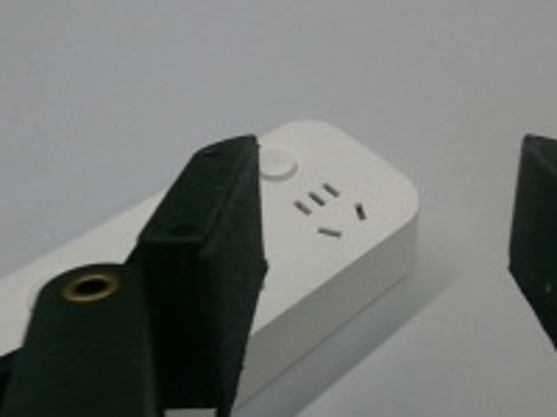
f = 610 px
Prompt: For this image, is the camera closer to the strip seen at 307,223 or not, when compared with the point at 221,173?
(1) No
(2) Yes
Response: 1

